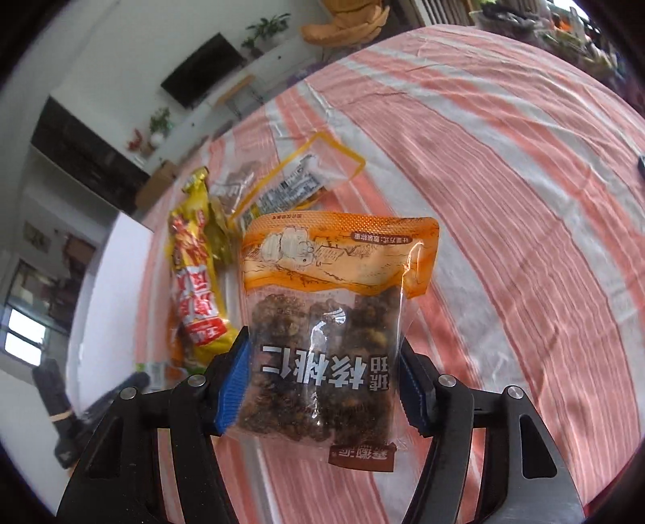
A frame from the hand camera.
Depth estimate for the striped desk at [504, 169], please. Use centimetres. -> 15.0 centimeters
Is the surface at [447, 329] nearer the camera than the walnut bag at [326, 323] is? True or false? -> false
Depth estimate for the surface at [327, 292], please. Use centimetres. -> 10.1 centimeters
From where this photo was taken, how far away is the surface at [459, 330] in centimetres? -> 13.0 centimeters
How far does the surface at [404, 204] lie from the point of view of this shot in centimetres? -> 18.7 centimeters
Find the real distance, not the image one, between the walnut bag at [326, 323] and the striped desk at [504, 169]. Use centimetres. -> 18.6 centimeters
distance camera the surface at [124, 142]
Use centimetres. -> 206.6 centimeters
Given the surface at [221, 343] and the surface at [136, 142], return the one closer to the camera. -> the surface at [221, 343]
